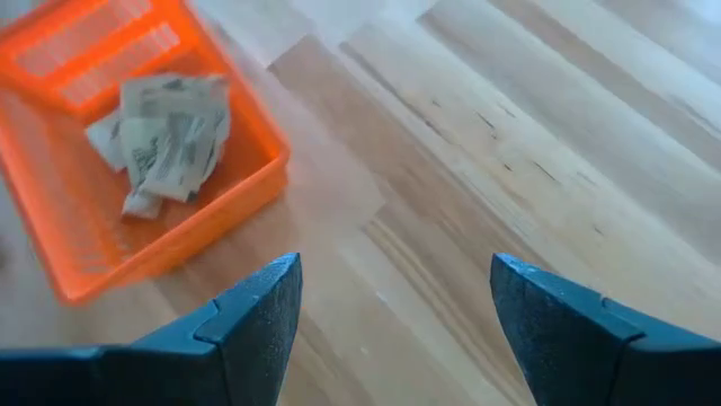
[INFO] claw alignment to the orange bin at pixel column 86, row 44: left: 17 cm, up: 7 cm
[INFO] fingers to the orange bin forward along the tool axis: 13 cm
